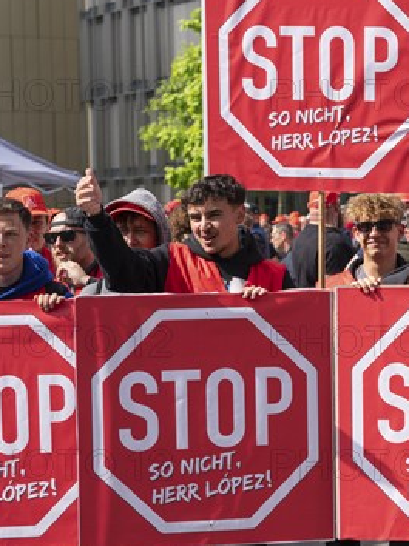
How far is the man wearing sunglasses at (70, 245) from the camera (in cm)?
704.7
